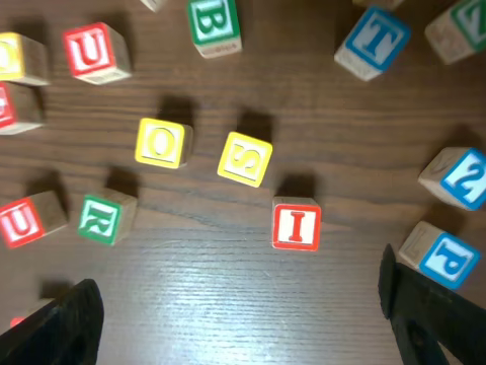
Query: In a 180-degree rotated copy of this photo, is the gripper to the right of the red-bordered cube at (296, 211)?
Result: yes
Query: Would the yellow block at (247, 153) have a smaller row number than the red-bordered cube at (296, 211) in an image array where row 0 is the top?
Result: yes
